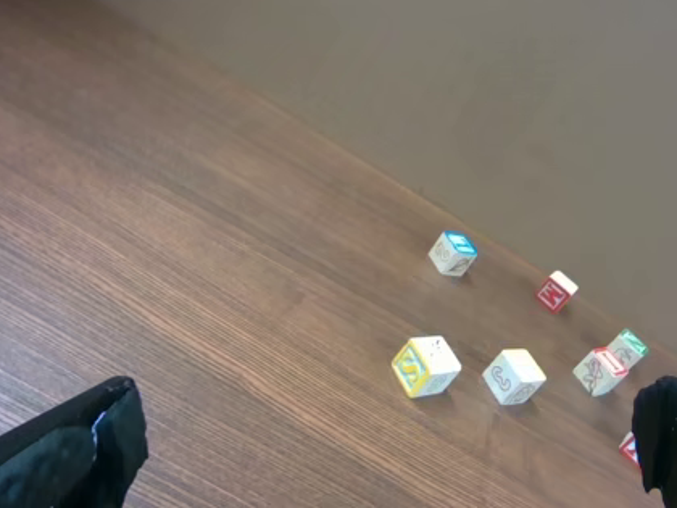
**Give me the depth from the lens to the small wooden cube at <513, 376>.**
It's 38cm away.

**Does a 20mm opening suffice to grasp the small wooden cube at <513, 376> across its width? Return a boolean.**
False

